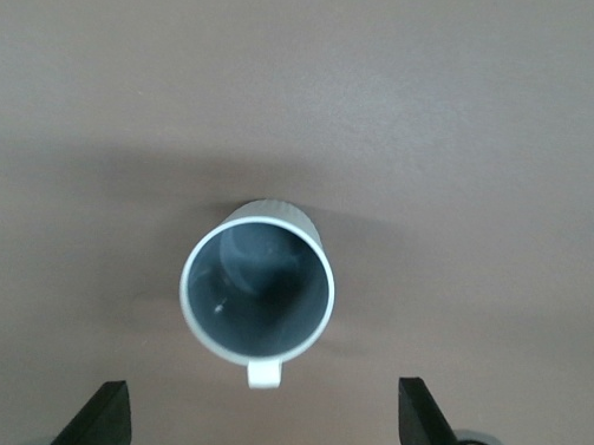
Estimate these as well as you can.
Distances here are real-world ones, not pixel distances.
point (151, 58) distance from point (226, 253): 146 millimeters
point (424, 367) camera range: 352 millimeters
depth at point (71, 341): 354 millimeters
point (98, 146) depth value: 326 millimeters
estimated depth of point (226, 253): 337 millimeters
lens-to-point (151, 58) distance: 315 millimeters
